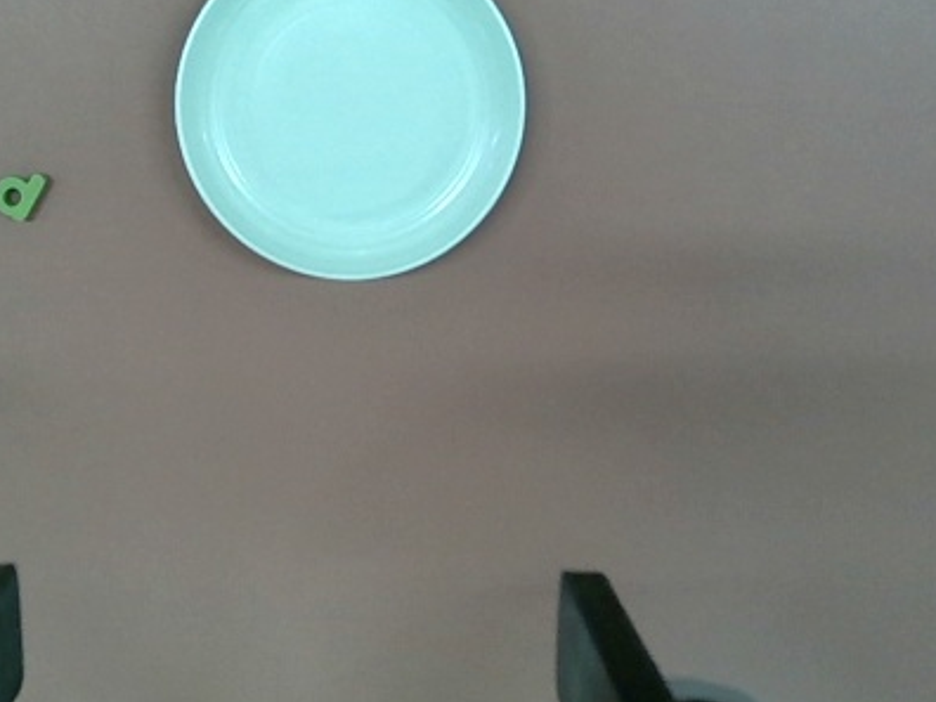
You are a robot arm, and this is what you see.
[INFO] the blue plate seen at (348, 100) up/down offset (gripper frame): 0.11 m up
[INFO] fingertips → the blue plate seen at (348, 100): 0.41 m
